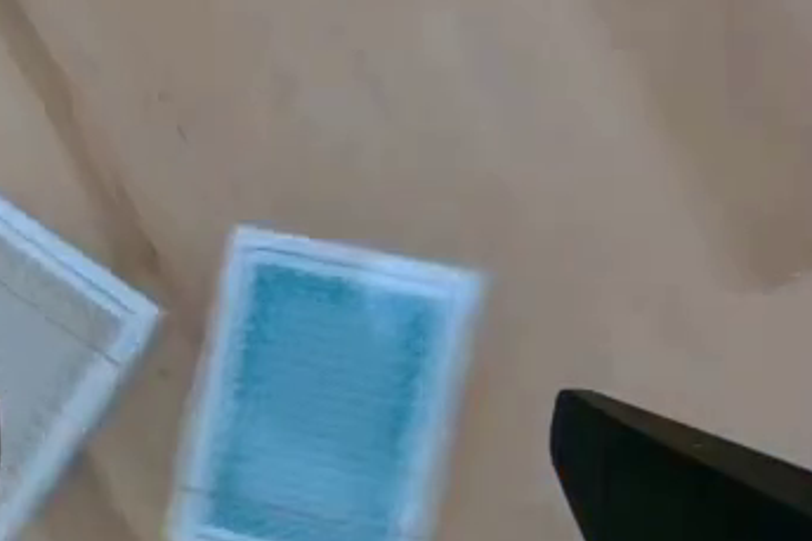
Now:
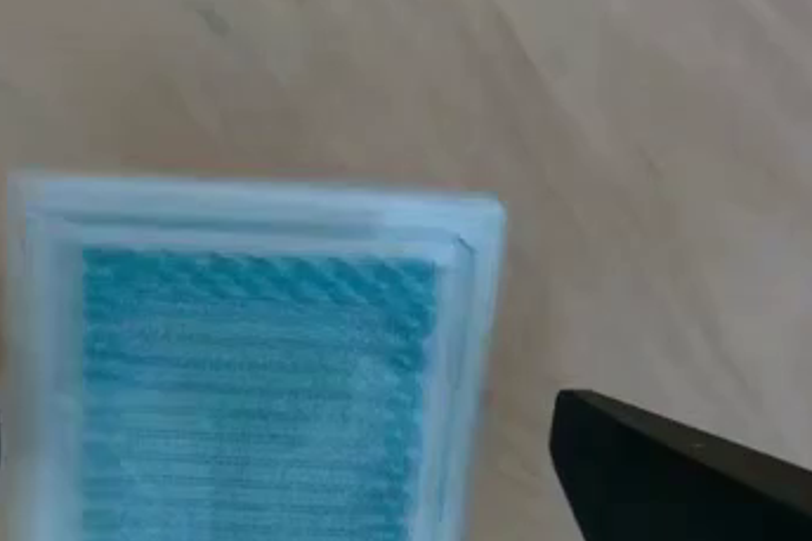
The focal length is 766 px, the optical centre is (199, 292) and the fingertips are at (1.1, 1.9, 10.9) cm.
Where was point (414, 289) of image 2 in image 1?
[432, 311]
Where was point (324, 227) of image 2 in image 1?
[387, 273]
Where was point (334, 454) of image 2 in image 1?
[372, 399]
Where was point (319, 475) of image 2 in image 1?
[362, 410]
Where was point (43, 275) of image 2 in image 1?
[235, 278]
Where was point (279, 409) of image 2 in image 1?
[346, 368]
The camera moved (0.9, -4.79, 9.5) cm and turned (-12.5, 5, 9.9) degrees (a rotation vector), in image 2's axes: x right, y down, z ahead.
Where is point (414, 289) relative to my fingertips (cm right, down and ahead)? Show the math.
Same point in image 1: (432, 311)
Lens distortion: small
Corrected for the turn = (432, 311) rotated by (12.5, -5, -9.9) degrees = (351, 109)
Disparity in y = 109 - 289 = -180 px
Pixels from centre = 109 - 292 = -183 px
Depth = (focal length · move down - pixels from centre · move ahead) / disparity = (766 · (-4.79) - (-183) · 9.5) / (-180) = (-3669.14 - (-1738.5)) / (-180) = -1930.64 / (-180) = 10.7 cm
Right of the camera = (x - centre x) · depth / focal length = (414 - 199) · 10.7 / 766 = 3.0 cm
Down from the camera = (y - centre y) · depth / focal length = (289 - 292) · 10.7 / 766 = 0.0 cm
From the fingertips = (right, down, depth) - fingertips = (3.0, 0.0, 10.7) - (1.1, 1.9, 10.9) = (1.9, -1.9, -0.2) cm
Would the fingertips close on that exact spot? no
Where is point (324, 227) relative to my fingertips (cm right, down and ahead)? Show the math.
Same point in image 1: (387, 273)
Lens distortion: small
Corrected for the turn = (387, 273) rotated by (12.5, -5, -9.9) degrees = (302, 77)
Disparity in y = 77 - 227 = -150 px
Pixels from centre = 77 - 292 = -215 px
Depth = (focal length · move down - pixels from centre · move ahead) / disparity = (766 · (-4.79) - (-215) · 9.5) / (-150) = (-3669.14 - (-2042.5)) / (-150) = -1626.64 / (-150) = 10.8 cm
Right of the camera = (x - centre x) · depth / focal length = (324 - 199) · 10.8 / 766 = 1.8 cm
Down from the camera = (y - centre y) · depth / focal length = (227 - 292) · 10.8 / 766 = -0.9 cm
From the fingertips = (right, down, depth) - fingertips = (1.8, -0.9, 10.8) - (1.1, 1.9, 10.9) = (0.7, -2.8, -0.1) cm
Would the fingertips close on that exact spot? no
